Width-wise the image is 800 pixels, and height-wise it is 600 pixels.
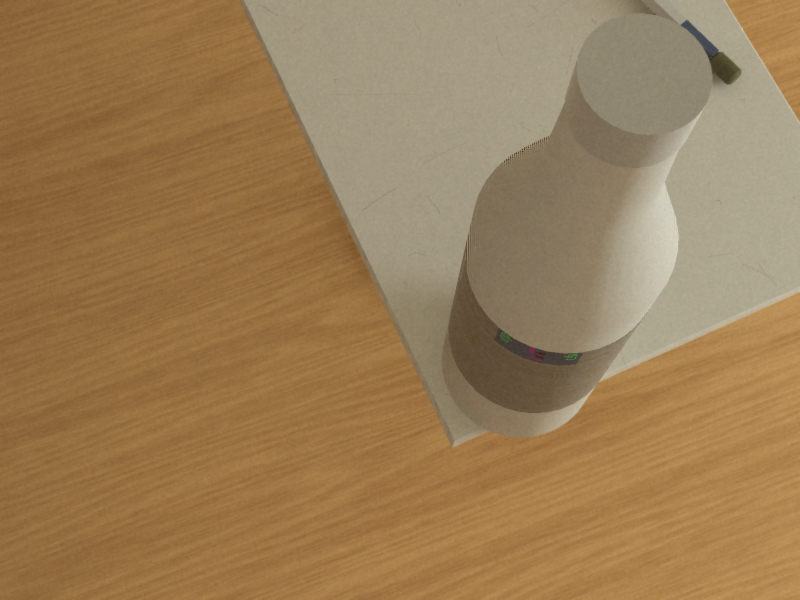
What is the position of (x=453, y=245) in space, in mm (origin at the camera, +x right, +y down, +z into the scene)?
(22, -22, 510)

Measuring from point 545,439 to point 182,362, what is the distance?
18.4cm

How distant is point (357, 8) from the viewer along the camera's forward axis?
0.54 metres

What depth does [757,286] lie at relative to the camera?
509mm

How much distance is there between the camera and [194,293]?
0.64 meters

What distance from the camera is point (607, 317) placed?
1.154 ft

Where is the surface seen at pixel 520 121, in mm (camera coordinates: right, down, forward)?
(51, -75, 529)

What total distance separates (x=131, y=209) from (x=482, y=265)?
1.110 feet

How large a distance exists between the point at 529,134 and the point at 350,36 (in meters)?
0.09

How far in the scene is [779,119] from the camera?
533mm

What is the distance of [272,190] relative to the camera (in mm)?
659

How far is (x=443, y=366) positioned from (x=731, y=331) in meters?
0.22

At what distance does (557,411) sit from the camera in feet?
1.48

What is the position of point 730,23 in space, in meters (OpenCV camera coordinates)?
(0.144, -0.120, 0.548)

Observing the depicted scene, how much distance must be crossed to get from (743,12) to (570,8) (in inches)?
7.79

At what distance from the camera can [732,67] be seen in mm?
531

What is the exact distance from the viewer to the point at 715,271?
0.51 meters

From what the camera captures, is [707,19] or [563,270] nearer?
[563,270]

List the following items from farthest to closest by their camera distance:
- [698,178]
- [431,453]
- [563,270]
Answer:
[431,453] > [698,178] > [563,270]

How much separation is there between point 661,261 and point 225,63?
39.2 cm

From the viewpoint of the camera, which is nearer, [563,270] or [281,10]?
[563,270]

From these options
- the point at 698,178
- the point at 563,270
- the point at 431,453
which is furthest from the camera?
the point at 431,453

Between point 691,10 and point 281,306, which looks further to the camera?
point 281,306
